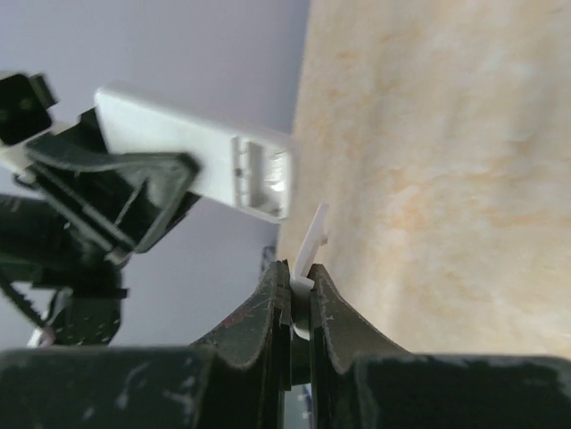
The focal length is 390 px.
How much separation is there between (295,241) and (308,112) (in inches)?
8.74

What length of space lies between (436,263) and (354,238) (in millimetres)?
150

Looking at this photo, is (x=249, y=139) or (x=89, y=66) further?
(x=89, y=66)

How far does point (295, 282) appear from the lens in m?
0.118

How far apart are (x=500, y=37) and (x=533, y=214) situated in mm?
146

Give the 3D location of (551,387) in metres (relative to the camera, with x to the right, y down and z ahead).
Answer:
(0.022, 0.014, 0.030)

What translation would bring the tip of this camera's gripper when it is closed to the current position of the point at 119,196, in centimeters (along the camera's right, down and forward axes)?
(-11.6, -3.4, 11.5)

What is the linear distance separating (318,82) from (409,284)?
0.362 m

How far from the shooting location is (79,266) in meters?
0.342

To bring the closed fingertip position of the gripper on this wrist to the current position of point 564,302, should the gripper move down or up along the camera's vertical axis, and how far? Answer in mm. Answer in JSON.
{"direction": "down", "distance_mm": 38}

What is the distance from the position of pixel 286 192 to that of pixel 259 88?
1.813 feet

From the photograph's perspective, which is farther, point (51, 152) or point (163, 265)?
point (163, 265)

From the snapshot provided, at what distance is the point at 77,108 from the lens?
63.2 centimetres

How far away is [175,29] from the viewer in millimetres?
641

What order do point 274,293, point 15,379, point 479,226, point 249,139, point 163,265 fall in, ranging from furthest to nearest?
point 163,265, point 479,226, point 249,139, point 274,293, point 15,379

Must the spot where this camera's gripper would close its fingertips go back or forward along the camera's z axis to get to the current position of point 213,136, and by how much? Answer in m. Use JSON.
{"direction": "forward", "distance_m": 0.058}

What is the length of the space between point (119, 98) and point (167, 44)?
18.91 inches

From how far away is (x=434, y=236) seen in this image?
365mm

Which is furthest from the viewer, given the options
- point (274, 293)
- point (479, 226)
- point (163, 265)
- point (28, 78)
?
point (163, 265)

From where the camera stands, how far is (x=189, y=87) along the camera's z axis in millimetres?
677

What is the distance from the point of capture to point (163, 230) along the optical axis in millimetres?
258

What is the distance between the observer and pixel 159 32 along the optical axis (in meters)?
0.635

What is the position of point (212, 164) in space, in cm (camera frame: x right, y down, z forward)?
(-4.0, -2.8, 22.0)

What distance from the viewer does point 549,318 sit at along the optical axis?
256mm

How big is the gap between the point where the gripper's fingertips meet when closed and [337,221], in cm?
39.8

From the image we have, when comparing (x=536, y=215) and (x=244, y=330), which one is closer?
(x=244, y=330)

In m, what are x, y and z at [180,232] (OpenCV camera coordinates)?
(-0.200, 0.035, 0.756)
